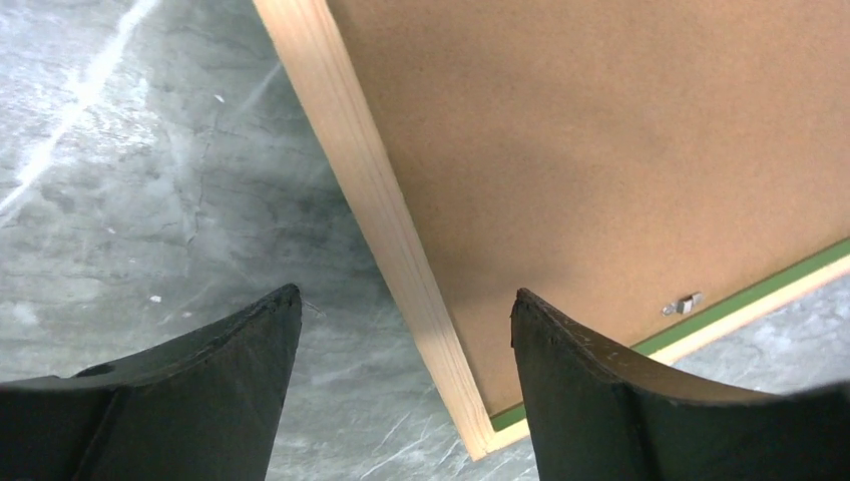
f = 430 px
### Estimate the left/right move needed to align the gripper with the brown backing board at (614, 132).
0.070 meters to the right

